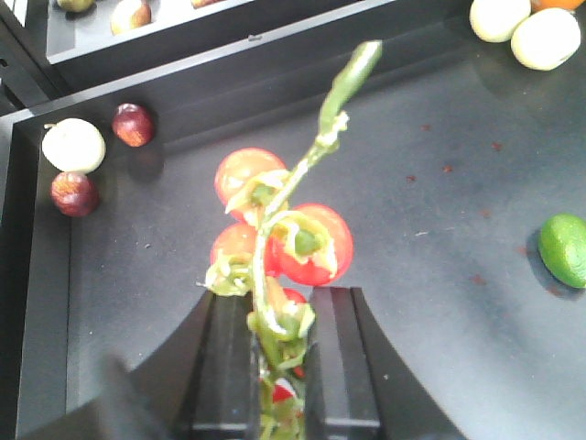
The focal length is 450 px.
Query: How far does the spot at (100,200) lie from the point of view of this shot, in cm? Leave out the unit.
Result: 66.7
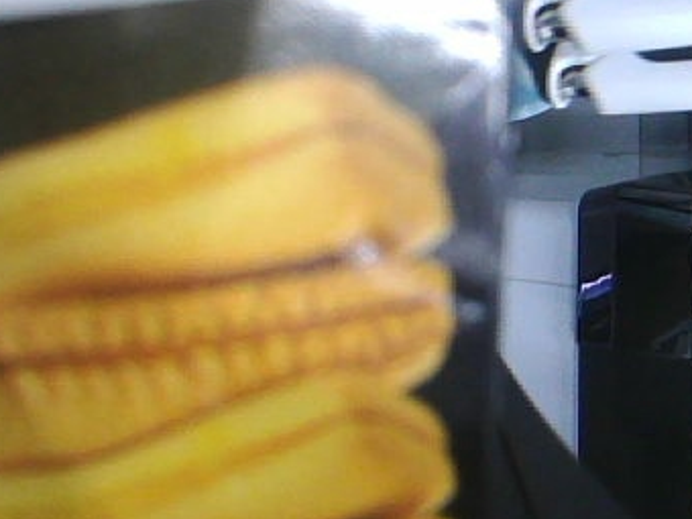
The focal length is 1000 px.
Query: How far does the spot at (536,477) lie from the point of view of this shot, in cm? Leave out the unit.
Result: 7.8
